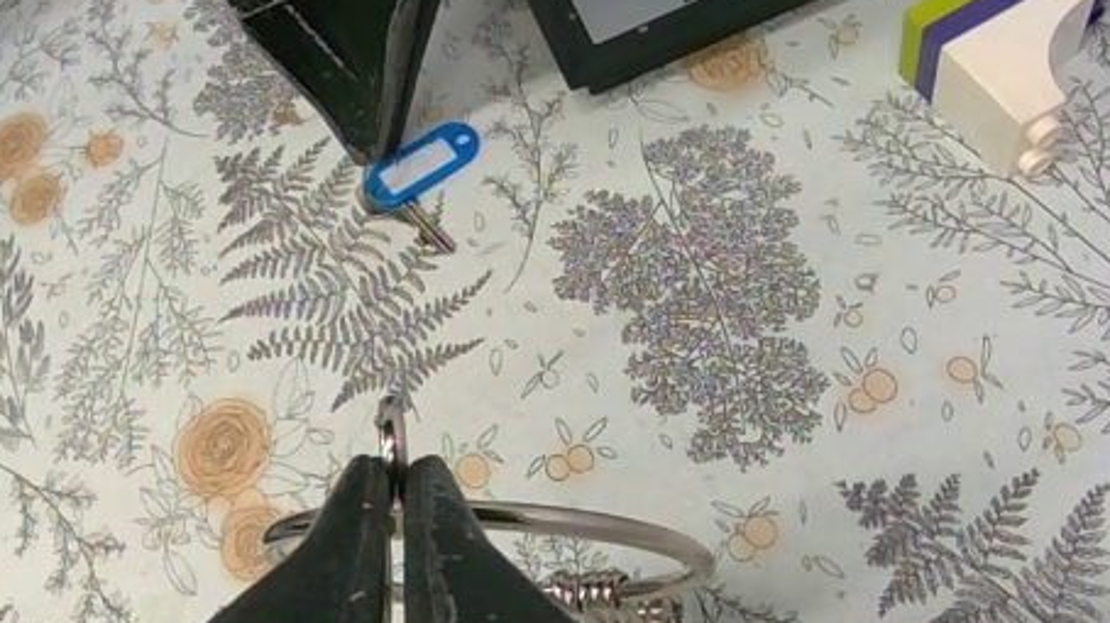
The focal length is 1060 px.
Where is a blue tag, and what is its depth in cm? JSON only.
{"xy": [441, 152], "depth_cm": 42.4}
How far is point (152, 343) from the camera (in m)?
0.43
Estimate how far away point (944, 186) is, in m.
0.35
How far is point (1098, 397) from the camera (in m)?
0.31
